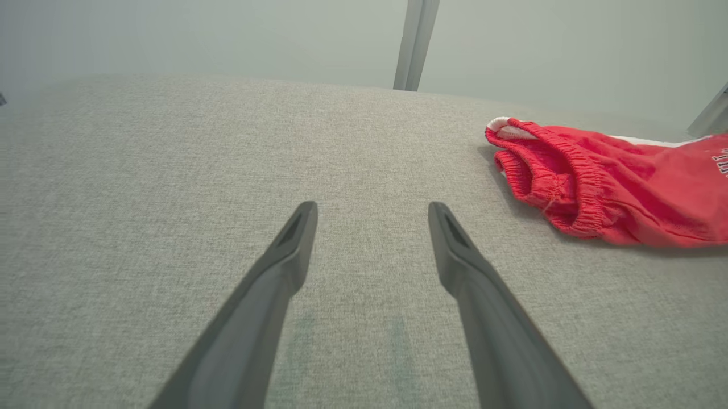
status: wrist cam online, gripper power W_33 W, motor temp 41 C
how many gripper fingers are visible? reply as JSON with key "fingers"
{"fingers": 2}
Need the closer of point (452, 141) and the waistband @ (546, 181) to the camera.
The waistband @ (546, 181) is closer.
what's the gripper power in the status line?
The gripper power is W_33 W.
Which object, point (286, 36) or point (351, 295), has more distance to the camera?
Point (286, 36).
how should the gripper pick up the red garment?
Pinch a raised fold of the cloth and lift slowly so it doesn't slip out.
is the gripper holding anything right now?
No, the fingers are open with nothing between them.
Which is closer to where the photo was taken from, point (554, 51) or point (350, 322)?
Looks like point (350, 322).
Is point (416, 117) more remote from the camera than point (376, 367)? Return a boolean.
true
